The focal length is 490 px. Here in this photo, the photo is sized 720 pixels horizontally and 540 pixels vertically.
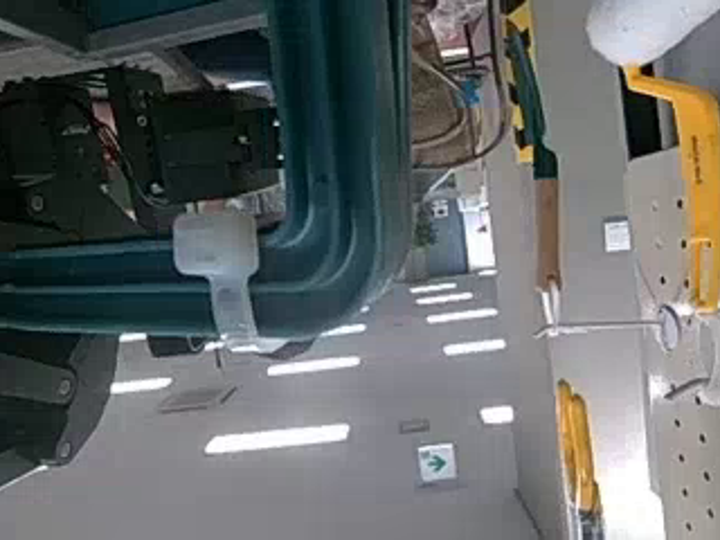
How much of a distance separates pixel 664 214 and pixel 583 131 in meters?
1.769

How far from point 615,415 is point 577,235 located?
2.428ft

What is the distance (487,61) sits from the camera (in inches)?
88.77

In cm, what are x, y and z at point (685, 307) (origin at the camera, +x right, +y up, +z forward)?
(23.5, -2.7, 35.5)

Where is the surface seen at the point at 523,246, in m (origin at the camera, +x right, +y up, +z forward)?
(0.772, 0.112, 2.332)

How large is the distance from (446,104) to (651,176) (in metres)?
1.276

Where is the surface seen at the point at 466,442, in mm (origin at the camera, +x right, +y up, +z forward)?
(718, -1165, 3287)

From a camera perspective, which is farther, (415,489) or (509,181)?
(415,489)

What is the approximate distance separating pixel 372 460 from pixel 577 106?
8.101ft

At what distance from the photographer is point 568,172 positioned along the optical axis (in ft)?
6.401

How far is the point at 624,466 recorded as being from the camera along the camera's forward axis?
1.961 m

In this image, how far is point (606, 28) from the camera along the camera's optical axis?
218 mm

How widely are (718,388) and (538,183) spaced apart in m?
0.208

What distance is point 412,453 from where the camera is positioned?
10.727 feet

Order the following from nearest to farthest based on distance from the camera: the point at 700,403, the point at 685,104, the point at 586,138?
the point at 685,104, the point at 700,403, the point at 586,138

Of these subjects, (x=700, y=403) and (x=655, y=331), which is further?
(x=655, y=331)

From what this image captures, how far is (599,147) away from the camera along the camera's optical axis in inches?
75.84

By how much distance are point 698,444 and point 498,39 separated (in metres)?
2.137

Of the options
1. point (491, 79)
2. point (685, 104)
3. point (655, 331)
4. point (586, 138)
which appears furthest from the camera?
point (491, 79)

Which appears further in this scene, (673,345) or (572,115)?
(572,115)

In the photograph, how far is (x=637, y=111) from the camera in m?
0.402

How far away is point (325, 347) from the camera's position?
15.490ft

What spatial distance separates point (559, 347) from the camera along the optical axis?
196.9cm
